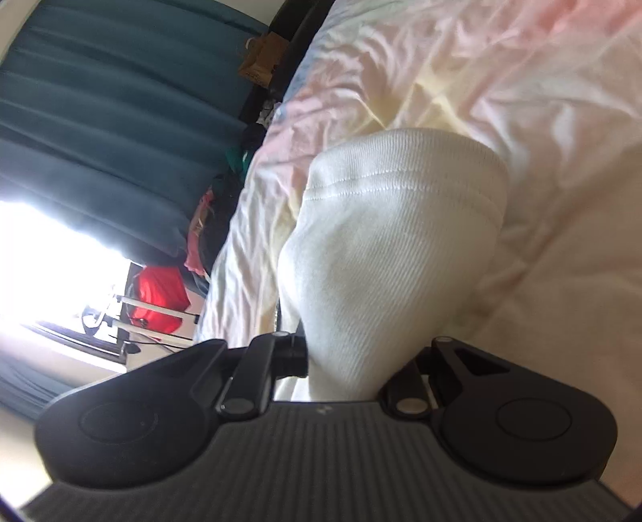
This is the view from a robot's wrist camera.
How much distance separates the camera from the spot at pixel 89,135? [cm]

~113.3 centimetres

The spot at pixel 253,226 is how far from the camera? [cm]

~53.4 centimetres

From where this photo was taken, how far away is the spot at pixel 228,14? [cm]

~131.4 centimetres

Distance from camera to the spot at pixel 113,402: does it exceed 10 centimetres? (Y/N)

N

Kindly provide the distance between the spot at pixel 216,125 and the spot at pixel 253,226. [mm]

~1224 millimetres

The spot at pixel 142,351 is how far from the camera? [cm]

~154.4 centimetres

